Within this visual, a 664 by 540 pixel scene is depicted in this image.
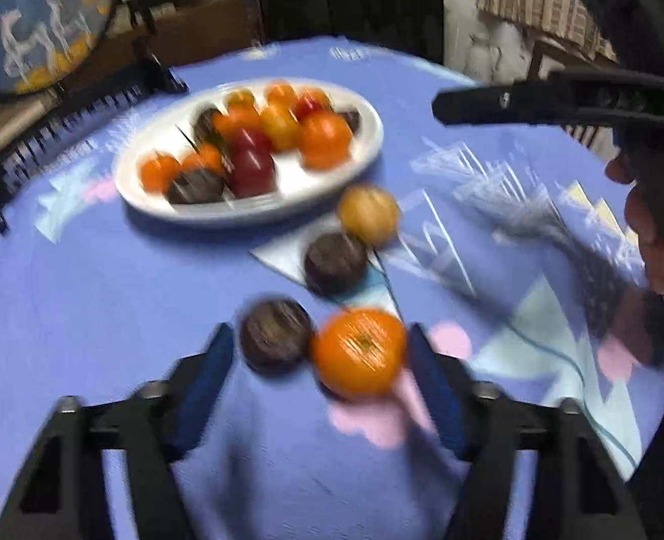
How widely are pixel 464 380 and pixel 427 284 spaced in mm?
112

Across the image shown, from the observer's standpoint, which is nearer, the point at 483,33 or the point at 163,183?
the point at 163,183

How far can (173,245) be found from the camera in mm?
213

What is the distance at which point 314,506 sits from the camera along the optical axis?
11.2 cm

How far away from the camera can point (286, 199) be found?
192 millimetres

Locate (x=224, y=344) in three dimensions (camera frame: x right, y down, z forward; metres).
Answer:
(-0.041, 0.029, 0.112)

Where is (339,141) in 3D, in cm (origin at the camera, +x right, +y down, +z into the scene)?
(0.6, -10.3, 23.5)

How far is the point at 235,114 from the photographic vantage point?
9.84 inches

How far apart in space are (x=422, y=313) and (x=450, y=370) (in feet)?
0.295

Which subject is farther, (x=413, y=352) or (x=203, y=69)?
(x=203, y=69)

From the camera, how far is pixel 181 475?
11.7 centimetres

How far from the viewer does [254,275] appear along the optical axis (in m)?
0.198

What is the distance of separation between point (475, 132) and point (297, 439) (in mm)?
357

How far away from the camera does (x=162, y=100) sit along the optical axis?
43.6 centimetres

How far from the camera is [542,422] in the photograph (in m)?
0.066

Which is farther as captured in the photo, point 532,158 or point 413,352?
point 532,158

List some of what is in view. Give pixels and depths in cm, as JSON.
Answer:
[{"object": "tan-yellow fruit", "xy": [368, 214], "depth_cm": 18.9}, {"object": "white oval plate", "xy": [364, 117], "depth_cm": 27.7}, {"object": "black stand", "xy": [148, 76], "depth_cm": 41.6}]

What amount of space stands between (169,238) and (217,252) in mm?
47
